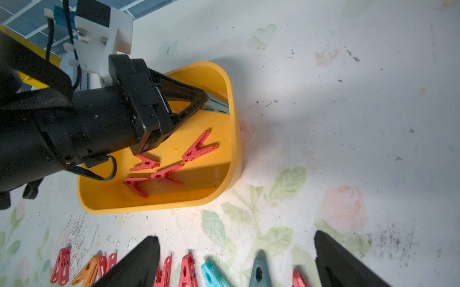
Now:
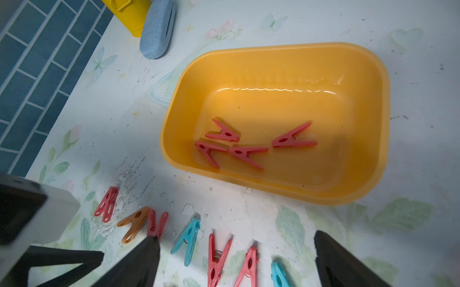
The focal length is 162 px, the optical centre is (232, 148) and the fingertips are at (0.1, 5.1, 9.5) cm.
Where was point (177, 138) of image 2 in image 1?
[100, 184]
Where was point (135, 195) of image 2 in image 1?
[86, 248]
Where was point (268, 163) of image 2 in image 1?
[184, 176]
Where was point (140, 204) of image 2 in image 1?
[91, 255]
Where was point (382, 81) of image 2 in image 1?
[226, 86]
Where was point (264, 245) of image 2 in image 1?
[197, 250]
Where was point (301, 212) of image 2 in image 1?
[218, 209]
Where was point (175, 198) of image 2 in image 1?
[120, 237]
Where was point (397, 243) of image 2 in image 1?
[288, 208]
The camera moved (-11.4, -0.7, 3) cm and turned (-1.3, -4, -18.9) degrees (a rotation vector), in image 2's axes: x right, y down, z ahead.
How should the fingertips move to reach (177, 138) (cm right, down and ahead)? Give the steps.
Same point in image 1: (100, 184)
Lens distortion: small
Corrected for the turn = (100, 184) rotated by (1.3, 4, 18.9) degrees = (114, 138)
Disparity in x = 114 − 177 = -63 px
Pixels from centre = 114 − 232 = -118 px
Depth = (focal length × move right − pixels from centre × move ahead) / disparity = (162 × (-11.4) − (-118) × 3) / (-63) = (-1846.8 − (-354)) / (-63) = -1492.8 / (-63) = 23.7 cm
Right of the camera = (x − centre x) × depth / focal length = (177 − 232) × 23.7 / 162 = -8.0 cm
Down from the camera = (y − centre y) × depth / focal length = (138 − 148) × 23.7 / 162 = -1.5 cm
Offset = (right, down, depth) − fingertips = (-8.0, -1.5, 23.7) − (0.1, 5.1, 9.5) = (-8.1, -6.6, 14.2) cm
If I closed now, would that point be between the fingertips? no
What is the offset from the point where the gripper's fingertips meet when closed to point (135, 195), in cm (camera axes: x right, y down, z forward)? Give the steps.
Same point in image 1: (86, 248)
Lens distortion: small
Corrected for the turn = (86, 248) rotated by (1.3, 4, 18.9) degrees = (85, 190)
Disparity in x = 85 − 135 = -50 px
Pixels from centre = 85 − 232 = -147 px
Depth = (focal length × move right − pixels from centre × move ahead) / disparity = (162 × (-11.4) − (-147) × 3) / (-50) = (-1846.8 − (-441)) / (-50) = -1405.8 / (-50) = 28.1 cm
Right of the camera ≈ -16.7 cm
Down from the camera ≈ 7.6 cm
Offset = (right, down, depth) − fingertips = (-16.7, 7.6, 28.1) − (0.1, 5.1, 9.5) = (-16.8, 2.5, 18.6) cm
If I closed now, would that point be between the fingertips? no
